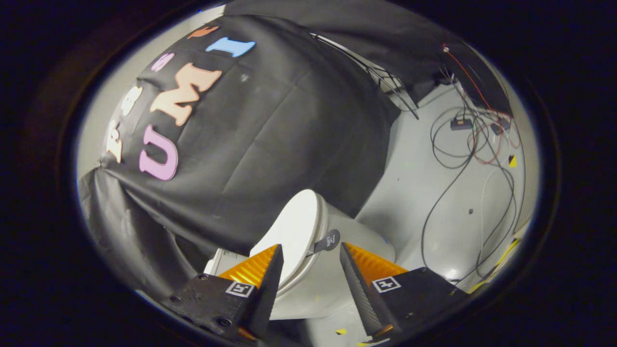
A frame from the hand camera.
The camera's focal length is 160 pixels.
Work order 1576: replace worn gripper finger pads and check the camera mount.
<question>Which is closer to where the photo was taken from, the black cloth wall located at column 250, row 144 or pixel column 389, row 163?</question>
<answer>the black cloth wall located at column 250, row 144</answer>
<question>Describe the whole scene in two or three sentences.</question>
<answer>A fisheye view shows a two-fingered gripper with orange and black fingers and square printed markers, close to a white rounded object. Behind it hangs black sheeting with large colourful letters on it. Loose cables lie on a pale surface to the right.</answer>
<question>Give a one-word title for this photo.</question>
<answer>Gripper</answer>
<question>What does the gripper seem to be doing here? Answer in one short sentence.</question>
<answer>It seems to be reaching for or gripping a white, rounded container.</answer>
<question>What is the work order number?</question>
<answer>Work order 1576</answer>
